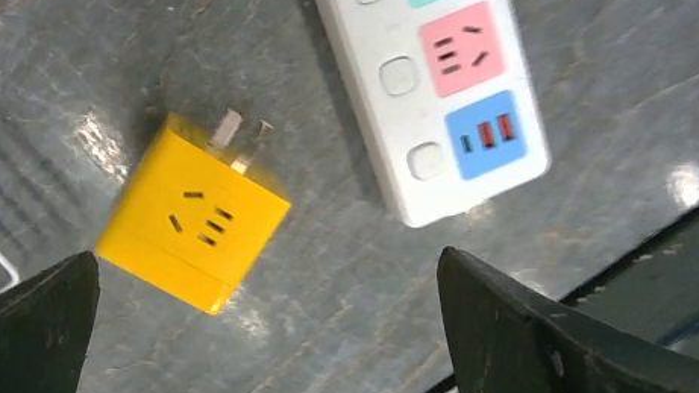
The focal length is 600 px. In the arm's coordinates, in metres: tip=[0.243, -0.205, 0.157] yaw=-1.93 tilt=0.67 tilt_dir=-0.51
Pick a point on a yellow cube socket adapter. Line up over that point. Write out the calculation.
Yellow cube socket adapter: at (199, 210)
Where the gripper would land: (244, 183)
Gap right in the image ≈ -0.018 m
Gap up in the image ≈ -0.010 m
Image right, in the arm's axes = (cos(yaw), sin(yaw)) = (cos(-1.93), sin(-1.93)) = (-0.352, -0.936)
Image up, in the arm's axes = (-sin(yaw), cos(yaw)) = (0.936, -0.352)
Move = gap right × image right + gap up × image up = -0.018 × (-0.352, -0.936) + (-0.010) × (0.936, -0.352) = (-0.003, 0.020) m
Target = tip + move = (0.243, -0.205) + (-0.003, 0.020) = (0.240, -0.185) m
Length of the move = √((-0.003)² + 0.020²) = 0.02022 m
Lined up already (within 0.02 m)? 0.02022 ≥ 0.02, so no
